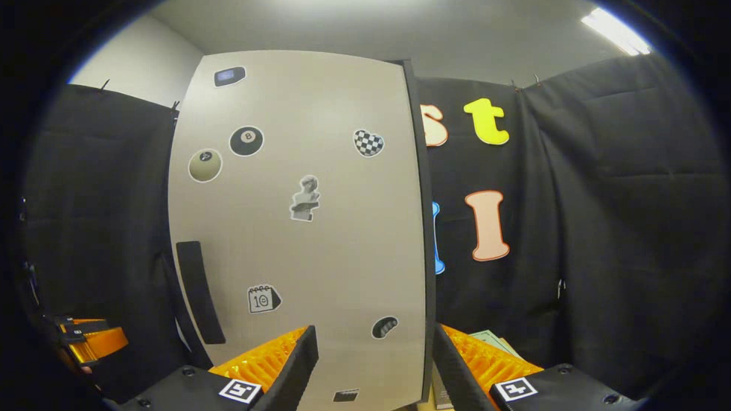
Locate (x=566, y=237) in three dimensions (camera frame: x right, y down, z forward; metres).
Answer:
(0.785, 0.112, 0.673)

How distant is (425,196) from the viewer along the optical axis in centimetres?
35.2

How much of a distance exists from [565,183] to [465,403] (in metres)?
1.026

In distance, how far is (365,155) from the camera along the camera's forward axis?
331mm

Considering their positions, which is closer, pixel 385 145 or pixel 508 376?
pixel 508 376

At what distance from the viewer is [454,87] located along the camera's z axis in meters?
0.979

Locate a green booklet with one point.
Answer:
(491, 341)

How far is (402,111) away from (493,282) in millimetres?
833

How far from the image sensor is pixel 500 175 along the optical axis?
88.9 centimetres

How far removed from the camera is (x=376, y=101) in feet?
1.132

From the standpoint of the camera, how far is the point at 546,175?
808mm

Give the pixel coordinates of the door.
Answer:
(313, 240)

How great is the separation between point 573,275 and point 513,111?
2.948ft

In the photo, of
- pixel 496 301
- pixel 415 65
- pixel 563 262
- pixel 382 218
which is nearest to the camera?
pixel 382 218

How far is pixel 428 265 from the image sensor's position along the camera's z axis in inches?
13.61

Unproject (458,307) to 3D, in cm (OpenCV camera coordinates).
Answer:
(37.0, 44.8, 80.3)

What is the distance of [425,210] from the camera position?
35.1cm

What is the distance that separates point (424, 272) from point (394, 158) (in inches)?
7.96

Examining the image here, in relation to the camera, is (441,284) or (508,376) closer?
(508,376)
